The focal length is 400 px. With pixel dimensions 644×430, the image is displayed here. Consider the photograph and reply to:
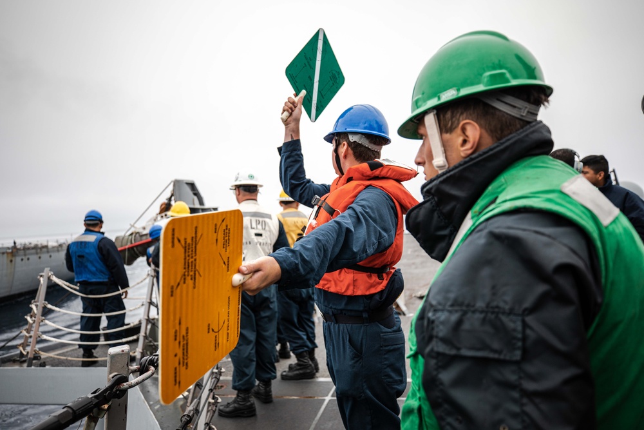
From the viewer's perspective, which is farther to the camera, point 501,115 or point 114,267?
point 114,267

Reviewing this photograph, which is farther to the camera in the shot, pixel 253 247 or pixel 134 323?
pixel 134 323

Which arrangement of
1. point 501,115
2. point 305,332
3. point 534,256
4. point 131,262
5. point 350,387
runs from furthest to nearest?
point 131,262
point 305,332
point 350,387
point 501,115
point 534,256

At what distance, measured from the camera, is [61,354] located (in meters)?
7.73

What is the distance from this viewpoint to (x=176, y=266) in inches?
44.0

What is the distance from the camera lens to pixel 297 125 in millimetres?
3195

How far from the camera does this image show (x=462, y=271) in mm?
964

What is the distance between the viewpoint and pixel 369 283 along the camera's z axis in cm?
256

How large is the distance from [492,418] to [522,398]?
8cm

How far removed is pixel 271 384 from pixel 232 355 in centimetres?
103

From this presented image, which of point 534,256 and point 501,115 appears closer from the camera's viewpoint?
point 534,256

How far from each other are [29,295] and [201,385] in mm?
31097

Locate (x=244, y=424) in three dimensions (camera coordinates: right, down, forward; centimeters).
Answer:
(-79, 214, 413)

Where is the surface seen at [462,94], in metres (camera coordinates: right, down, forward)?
(0.43, -0.37, 1.25)

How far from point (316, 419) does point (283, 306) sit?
2007 millimetres

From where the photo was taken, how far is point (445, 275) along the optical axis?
995 mm

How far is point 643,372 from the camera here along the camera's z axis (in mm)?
1020

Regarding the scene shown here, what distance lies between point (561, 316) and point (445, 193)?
505mm

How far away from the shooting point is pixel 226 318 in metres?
1.46

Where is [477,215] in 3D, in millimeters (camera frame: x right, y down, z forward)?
(442, 0, 1147)

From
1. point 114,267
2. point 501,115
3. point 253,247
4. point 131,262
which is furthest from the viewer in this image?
point 131,262

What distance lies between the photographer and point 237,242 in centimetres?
152

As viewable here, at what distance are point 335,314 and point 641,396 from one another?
178 centimetres
